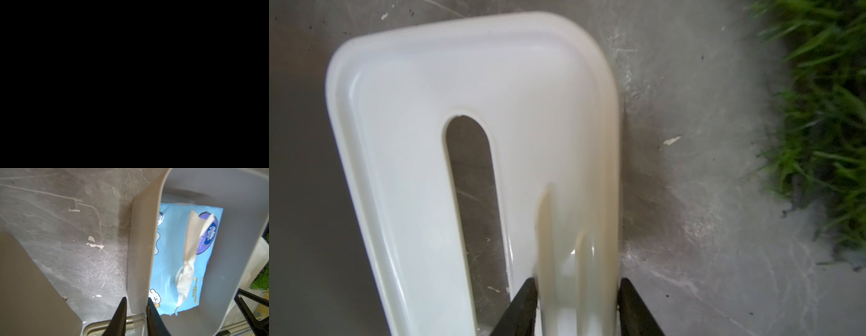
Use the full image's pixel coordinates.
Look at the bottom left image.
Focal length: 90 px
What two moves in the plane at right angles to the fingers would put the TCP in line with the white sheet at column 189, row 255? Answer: Right by 57 mm / up by 39 mm
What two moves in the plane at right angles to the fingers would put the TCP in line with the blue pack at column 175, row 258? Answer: Right by 41 mm / up by 36 mm
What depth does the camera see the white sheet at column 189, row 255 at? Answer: Roughly 98 mm
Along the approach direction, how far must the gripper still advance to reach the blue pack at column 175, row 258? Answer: Roughly 21 mm
